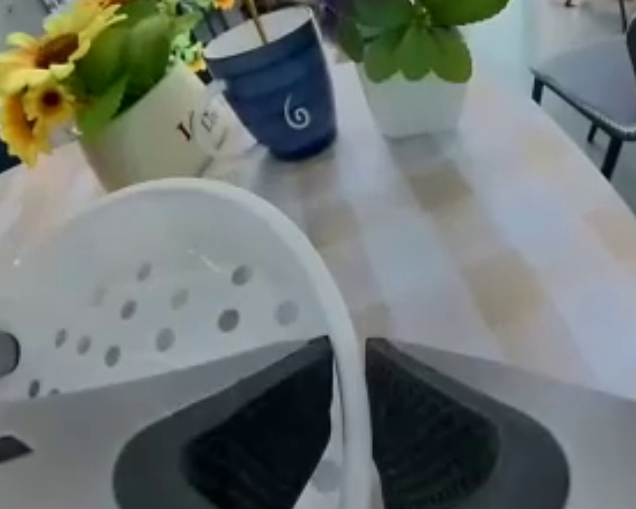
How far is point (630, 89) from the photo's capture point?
0.526 m

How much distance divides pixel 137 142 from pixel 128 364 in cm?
15.2

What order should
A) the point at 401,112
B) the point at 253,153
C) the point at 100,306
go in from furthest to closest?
the point at 253,153, the point at 401,112, the point at 100,306

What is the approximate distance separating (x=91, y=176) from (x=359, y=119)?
0.998 feet

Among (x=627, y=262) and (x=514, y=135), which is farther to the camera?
(x=514, y=135)

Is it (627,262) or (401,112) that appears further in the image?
(401,112)

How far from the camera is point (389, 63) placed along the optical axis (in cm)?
14.8

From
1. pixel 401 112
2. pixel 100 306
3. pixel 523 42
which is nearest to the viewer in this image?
pixel 100 306

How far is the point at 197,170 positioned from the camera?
0.269m

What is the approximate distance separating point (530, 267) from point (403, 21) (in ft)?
0.422

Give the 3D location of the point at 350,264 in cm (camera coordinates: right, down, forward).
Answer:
(1.6, 0.6, 18.0)

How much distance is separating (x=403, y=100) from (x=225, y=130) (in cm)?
17.2

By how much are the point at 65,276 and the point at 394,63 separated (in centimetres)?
19.7

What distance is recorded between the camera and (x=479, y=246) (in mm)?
161

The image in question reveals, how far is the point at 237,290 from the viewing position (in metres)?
0.155

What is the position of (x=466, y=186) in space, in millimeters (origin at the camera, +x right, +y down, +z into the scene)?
(83, -36, 183)

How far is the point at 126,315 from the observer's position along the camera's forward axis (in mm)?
168

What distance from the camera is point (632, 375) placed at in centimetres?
10.6

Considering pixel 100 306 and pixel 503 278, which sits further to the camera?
pixel 100 306

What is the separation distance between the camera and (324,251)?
0.624 feet

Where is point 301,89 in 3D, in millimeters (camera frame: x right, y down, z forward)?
(-11, -99, 194)

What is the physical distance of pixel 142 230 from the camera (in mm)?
163
